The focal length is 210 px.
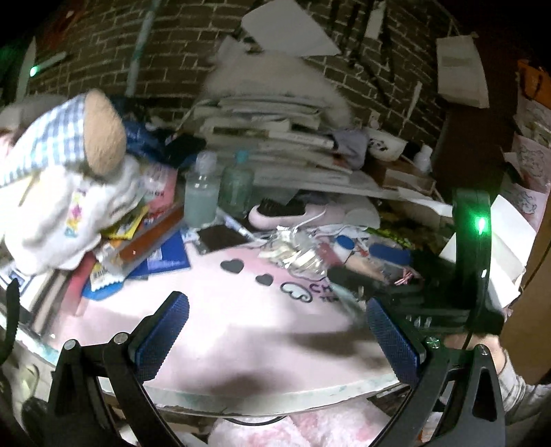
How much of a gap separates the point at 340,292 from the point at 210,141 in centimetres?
33.5

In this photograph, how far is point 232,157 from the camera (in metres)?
0.324

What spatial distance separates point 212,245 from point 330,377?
0.692 ft

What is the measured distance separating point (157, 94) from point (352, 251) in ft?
2.325

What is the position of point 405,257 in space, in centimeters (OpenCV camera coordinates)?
(15.2, 2.6, 21.4)

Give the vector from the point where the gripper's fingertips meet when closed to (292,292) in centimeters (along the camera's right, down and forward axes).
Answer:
(2.1, 3.3, 11.3)

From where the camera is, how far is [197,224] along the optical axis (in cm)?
28.7

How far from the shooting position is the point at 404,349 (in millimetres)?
63

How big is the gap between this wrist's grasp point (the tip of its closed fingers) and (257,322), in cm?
8.8

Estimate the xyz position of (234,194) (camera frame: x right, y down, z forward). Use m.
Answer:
(-0.064, -0.062, 0.322)

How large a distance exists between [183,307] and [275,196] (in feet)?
0.839

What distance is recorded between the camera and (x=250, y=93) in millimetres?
369

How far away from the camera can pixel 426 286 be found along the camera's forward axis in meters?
0.139

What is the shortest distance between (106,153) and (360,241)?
16.12 inches

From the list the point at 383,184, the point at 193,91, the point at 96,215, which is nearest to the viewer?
the point at 96,215

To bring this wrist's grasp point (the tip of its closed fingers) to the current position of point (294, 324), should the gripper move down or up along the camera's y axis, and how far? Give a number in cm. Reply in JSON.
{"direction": "down", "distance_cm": 6.0}

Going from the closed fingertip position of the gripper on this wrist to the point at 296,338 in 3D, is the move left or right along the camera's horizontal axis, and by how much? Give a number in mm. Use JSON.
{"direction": "right", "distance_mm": 21}

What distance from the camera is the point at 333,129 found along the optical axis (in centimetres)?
44.1

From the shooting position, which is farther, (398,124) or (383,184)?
(398,124)

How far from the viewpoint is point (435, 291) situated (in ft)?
0.429

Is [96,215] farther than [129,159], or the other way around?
[129,159]

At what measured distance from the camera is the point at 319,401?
14.1 cm

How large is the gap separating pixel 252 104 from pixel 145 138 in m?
0.207

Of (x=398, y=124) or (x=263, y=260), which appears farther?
(x=398, y=124)

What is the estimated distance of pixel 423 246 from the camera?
40.1cm

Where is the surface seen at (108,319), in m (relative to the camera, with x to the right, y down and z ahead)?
(-0.160, 0.082, 0.144)

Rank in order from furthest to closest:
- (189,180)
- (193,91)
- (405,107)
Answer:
1. (405,107)
2. (193,91)
3. (189,180)
